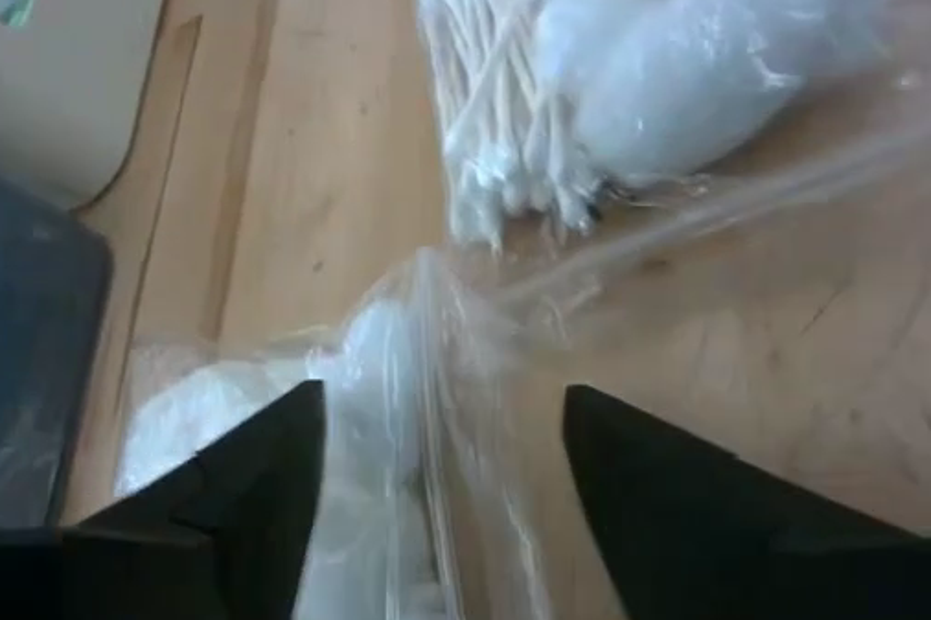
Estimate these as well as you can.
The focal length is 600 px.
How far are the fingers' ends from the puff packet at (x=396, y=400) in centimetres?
1.6 centimeters
